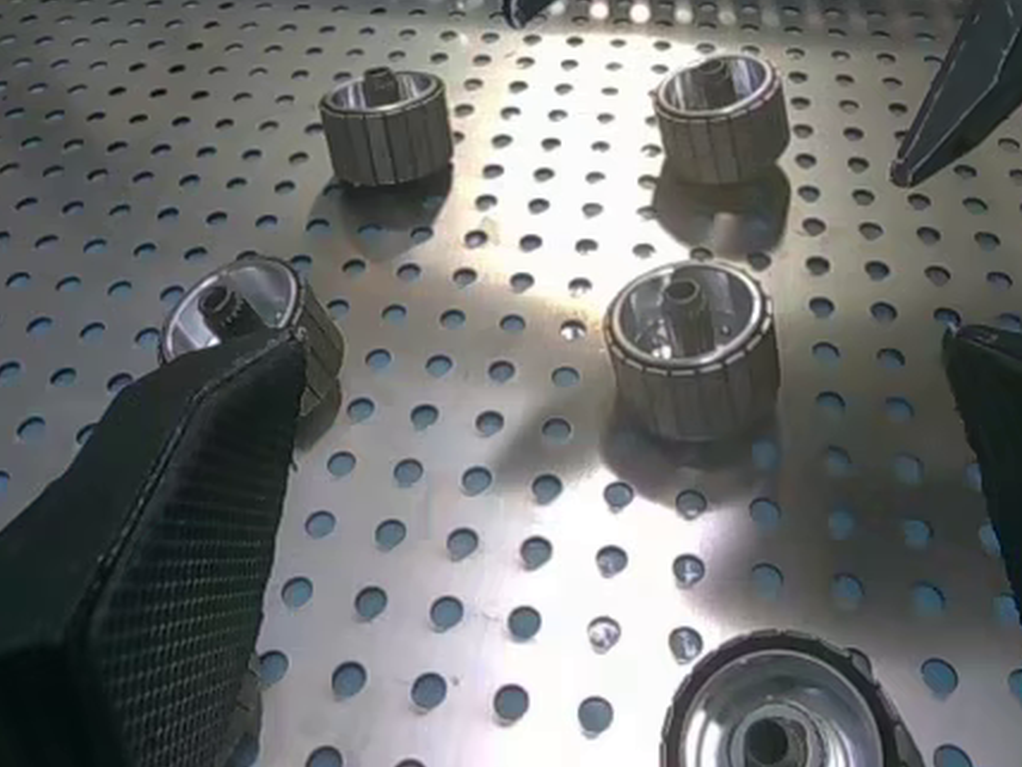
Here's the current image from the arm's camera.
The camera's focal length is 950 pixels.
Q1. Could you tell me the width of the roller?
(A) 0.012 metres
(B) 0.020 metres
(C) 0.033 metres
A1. C

